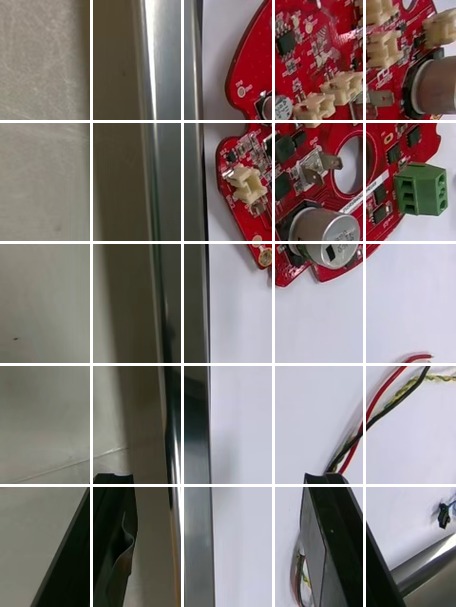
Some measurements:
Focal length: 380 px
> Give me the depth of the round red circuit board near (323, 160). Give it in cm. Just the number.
11.0
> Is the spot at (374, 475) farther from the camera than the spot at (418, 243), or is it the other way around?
spot at (374, 475)
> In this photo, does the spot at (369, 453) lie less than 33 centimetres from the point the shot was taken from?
yep
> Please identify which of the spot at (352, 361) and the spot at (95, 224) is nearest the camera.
spot at (95, 224)
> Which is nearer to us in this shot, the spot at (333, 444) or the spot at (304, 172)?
spot at (304, 172)
